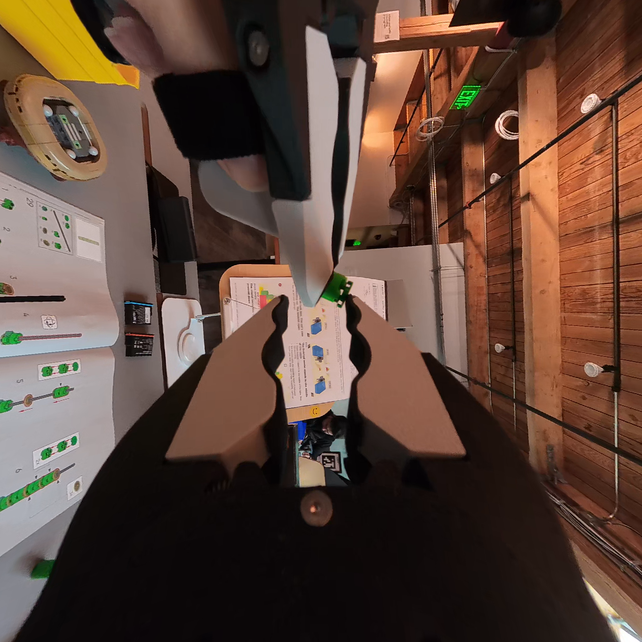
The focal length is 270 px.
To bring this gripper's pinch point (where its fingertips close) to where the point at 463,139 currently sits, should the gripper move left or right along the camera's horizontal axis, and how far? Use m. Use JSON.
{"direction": "right", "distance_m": 2.109}

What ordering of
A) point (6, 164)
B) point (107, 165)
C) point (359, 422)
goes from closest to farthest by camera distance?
point (359, 422)
point (6, 164)
point (107, 165)

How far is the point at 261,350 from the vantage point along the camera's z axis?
0.095 meters

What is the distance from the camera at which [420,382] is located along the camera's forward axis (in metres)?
0.082

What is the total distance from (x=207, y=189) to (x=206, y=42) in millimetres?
50

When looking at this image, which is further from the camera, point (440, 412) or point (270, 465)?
point (270, 465)

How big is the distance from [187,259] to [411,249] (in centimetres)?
470.3

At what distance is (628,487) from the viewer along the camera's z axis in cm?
224.2

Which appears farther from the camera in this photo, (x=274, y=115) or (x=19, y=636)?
(x=274, y=115)

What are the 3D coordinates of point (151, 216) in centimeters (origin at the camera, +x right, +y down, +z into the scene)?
(-34.6, -21.3, 55.0)

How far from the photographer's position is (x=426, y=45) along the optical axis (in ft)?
9.161

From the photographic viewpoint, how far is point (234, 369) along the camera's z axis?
0.286ft

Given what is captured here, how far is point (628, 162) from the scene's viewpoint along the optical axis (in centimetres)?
212.2

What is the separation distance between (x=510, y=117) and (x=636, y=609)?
4.423m

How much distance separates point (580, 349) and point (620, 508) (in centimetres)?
136.0

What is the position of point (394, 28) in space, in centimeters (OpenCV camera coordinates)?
(72.7, -290.8, 267.9)

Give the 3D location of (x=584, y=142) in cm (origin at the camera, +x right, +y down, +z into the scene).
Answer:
(240.0, -162.2, 244.9)

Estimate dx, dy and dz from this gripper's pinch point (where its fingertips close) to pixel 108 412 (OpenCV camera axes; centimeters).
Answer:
(-31.3, 14.9, 24.6)

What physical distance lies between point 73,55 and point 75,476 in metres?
0.513

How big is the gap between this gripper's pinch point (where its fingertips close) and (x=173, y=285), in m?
0.548

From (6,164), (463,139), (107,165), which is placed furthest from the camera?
(463,139)

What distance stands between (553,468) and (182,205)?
13.052 ft

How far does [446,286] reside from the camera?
4.696 metres

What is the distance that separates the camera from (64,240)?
0.349 metres

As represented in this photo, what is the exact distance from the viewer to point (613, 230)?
2.204 meters

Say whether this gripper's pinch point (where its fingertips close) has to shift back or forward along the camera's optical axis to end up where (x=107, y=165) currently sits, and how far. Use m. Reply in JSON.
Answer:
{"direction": "forward", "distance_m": 0.275}

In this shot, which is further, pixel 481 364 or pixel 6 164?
pixel 481 364
